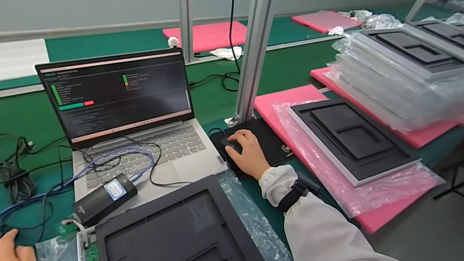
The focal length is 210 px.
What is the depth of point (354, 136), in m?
0.594
